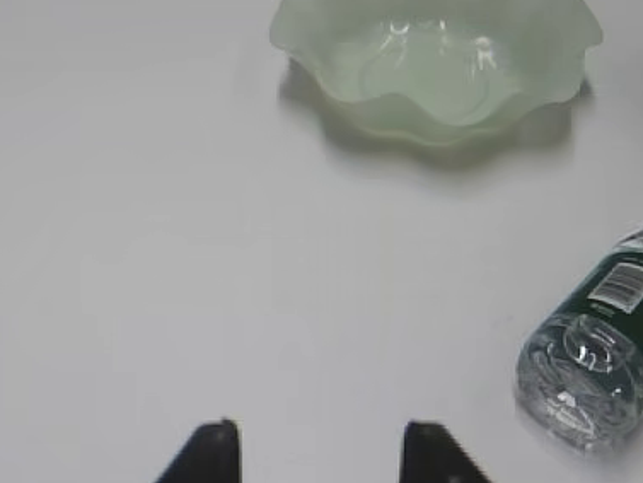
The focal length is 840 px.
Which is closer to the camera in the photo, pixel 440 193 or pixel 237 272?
pixel 237 272

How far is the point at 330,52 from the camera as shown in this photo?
0.603 meters

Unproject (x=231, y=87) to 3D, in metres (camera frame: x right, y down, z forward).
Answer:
(-0.064, -0.109, 0.595)

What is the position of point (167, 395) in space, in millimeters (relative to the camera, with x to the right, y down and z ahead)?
(-76, 76, 414)

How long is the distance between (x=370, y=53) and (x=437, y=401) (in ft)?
1.000

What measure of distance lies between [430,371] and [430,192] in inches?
5.31

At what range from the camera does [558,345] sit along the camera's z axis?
1.235 ft

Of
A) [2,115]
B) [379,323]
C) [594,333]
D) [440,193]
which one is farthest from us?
[2,115]

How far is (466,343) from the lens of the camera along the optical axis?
1.438 ft

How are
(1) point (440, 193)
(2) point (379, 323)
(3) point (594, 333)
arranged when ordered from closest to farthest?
(3) point (594, 333)
(2) point (379, 323)
(1) point (440, 193)

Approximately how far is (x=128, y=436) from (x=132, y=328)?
0.065 meters

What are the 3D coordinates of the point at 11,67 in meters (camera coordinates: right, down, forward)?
(-0.226, -0.127, 0.611)

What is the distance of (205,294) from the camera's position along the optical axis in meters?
0.460

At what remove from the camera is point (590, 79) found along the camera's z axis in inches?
23.74

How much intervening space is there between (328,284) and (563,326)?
13.6 cm

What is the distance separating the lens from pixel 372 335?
0.441 metres

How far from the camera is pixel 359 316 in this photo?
0.450m

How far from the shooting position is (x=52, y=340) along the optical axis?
0.437m

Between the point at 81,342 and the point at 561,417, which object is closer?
the point at 561,417

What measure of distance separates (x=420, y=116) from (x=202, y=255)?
15.8 centimetres

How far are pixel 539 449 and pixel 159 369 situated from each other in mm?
190

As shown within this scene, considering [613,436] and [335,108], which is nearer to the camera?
[613,436]

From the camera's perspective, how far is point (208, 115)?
573mm
